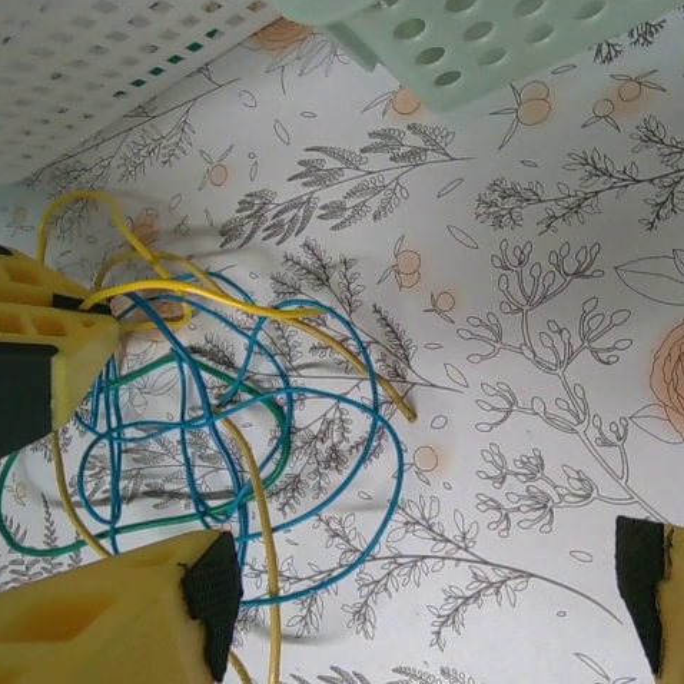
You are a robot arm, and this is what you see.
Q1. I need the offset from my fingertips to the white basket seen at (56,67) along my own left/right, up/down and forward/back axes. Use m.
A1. left 0.131 metres, then up 0.076 metres, then forward 0.151 metres

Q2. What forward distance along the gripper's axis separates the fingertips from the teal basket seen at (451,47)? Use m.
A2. ~0.106 metres

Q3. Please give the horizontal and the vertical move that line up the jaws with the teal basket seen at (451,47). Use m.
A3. right 0.007 metres, then up 0.080 metres

